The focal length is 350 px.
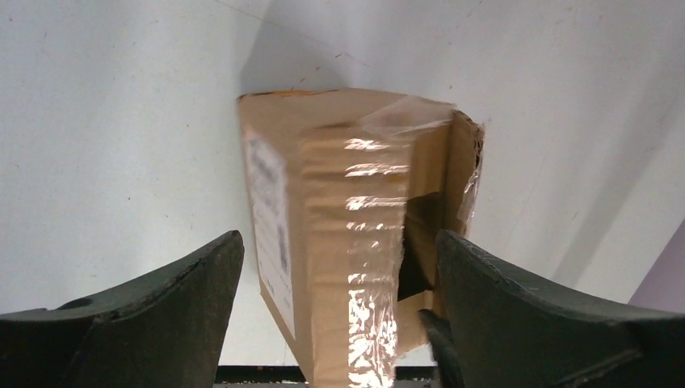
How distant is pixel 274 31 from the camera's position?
248mm

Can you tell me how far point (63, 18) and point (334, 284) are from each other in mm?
219

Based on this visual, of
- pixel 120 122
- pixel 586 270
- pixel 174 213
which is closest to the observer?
pixel 120 122

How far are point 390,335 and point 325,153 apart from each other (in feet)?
0.38

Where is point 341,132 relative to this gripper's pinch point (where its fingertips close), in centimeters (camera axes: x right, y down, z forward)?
(0.1, -4.6, 0.7)

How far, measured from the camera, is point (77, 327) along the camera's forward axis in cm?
5.6

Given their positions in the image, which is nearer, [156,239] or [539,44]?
[156,239]

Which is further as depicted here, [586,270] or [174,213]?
[586,270]

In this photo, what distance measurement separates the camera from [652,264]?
0.66 metres

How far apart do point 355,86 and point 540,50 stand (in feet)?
0.69

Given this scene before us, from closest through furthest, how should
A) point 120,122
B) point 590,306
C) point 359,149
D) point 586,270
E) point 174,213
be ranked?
point 590,306 < point 359,149 < point 120,122 < point 174,213 < point 586,270

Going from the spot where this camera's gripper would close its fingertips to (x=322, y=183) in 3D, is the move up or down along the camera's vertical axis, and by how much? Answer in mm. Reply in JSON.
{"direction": "up", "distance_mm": 23}

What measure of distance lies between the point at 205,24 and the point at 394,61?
0.15 metres

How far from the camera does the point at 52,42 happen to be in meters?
0.20

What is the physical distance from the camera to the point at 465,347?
114 millimetres

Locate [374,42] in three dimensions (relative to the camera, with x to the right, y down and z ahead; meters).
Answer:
(0.024, -0.123, 0.280)

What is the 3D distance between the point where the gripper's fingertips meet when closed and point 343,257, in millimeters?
30

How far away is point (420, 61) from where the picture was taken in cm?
30.2

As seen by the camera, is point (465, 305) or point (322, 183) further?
point (322, 183)

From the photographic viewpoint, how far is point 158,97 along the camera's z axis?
0.767 ft

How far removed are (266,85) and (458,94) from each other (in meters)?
0.18

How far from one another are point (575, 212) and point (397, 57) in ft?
1.21

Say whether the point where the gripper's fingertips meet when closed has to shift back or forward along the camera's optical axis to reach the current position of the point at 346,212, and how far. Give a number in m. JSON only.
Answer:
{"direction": "forward", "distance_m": 0.019}

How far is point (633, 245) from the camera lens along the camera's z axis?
594mm

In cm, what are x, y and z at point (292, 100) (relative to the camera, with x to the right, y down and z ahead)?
(-3.4, -6.2, 22.9)

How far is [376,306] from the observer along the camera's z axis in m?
0.19

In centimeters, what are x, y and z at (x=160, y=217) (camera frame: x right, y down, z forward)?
(-14.1, 1.7, 26.3)
